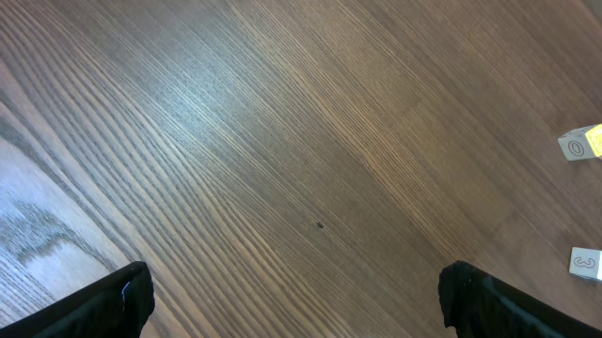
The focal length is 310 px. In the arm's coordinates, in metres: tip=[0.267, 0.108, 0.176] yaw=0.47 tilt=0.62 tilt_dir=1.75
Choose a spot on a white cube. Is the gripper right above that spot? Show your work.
White cube: at (584, 268)
Going straight down, the gripper lands at: (259, 233)
Gap right in the image ≈ 0.355 m
Gap up in the image ≈ -0.040 m
Image right, in the arm's axes = (cos(yaw), sin(yaw)) = (cos(0.47), sin(0.47)) = (0.892, 0.453)
Image up, in the arm's axes = (-sin(yaw), cos(yaw)) = (-0.453, 0.892)
Move = gap right × image right + gap up × image up = 0.355 × (0.892, 0.453) + (-0.040) × (-0.453, 0.892) = (0.335, 0.125) m
Goal = tip + move = (0.267, 0.108) + (0.335, 0.125) = (0.602, 0.233) m
Length of the move = √(0.335² + 0.125²) = 0.358 m
Lined up (within 0.02 m)? 0.358 ≥ 0.02, so no
